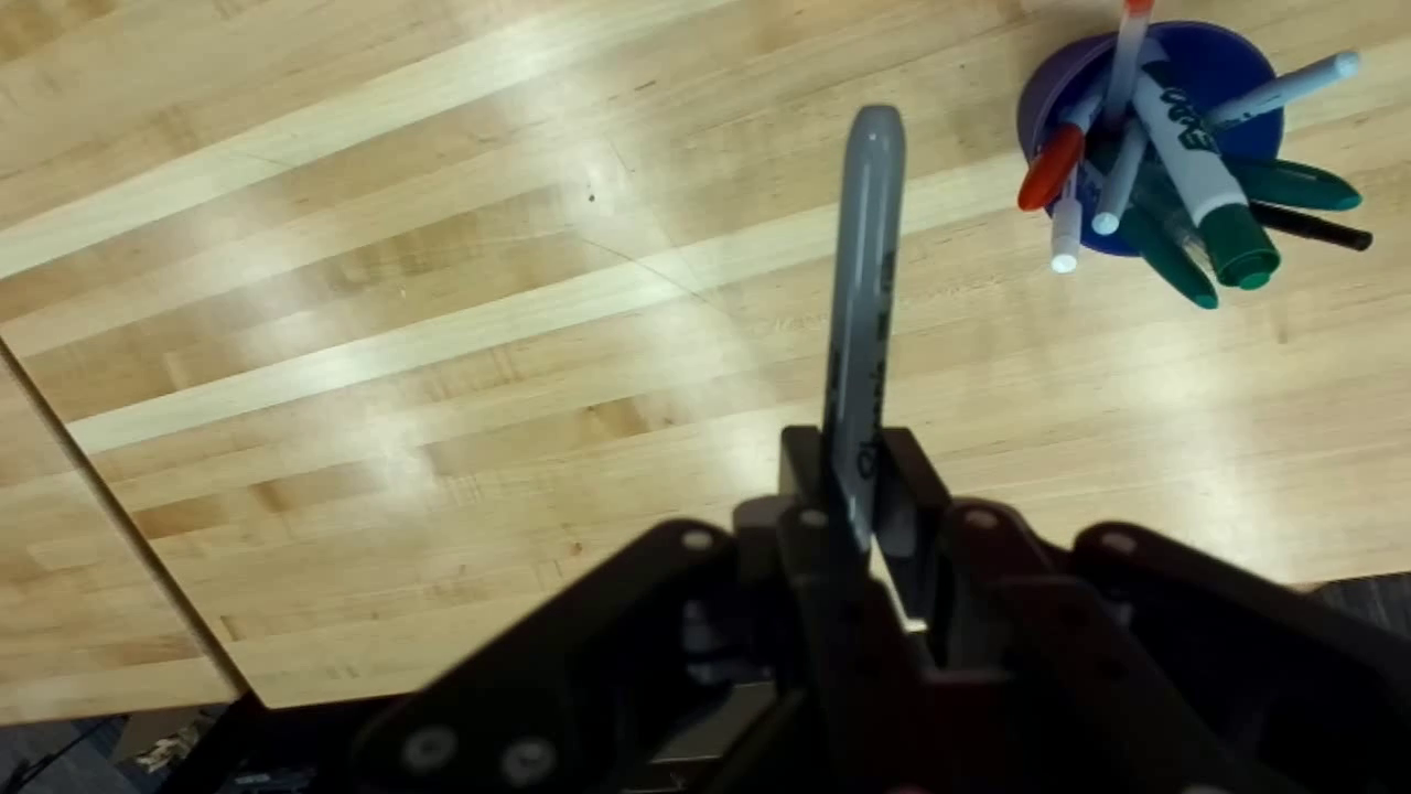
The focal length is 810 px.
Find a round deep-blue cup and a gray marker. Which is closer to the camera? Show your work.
Round deep-blue cup: pixel (1221, 64), depth: about 28.5 cm
Gray marker: pixel (874, 167), depth: about 14.6 cm
Compare the depths: 14.6 < 28.5
Closer to the camera: gray marker
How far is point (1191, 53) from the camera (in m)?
0.292
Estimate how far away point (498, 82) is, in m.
0.403
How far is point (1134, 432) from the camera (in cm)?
44.3
